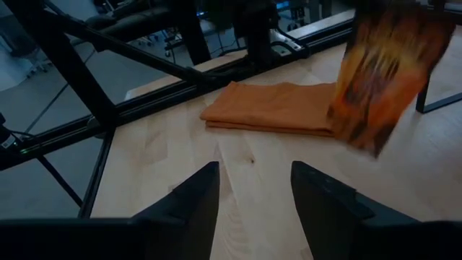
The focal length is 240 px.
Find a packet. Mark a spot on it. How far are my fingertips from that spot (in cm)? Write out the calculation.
Where the fingertips would meet: pixel (255, 171), depth ~ 10.9 cm
Packet: pixel (397, 46), depth ~ 17.8 cm
Ahead = object depth - fingertip depth = 17.8 - 10.9 = 6.9 cm
Right of the fingertips ~ 11.5 cm
Down from the fingertips ~ -8.3 cm
Distance = sqrt(ahead**2 + right**2 + down**2) = sqrt(6.9**2 + 11.5**2 + (-8.3)**2) = 15.8 cm
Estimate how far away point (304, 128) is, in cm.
33.1
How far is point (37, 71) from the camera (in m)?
4.95
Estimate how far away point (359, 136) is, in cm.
22.8
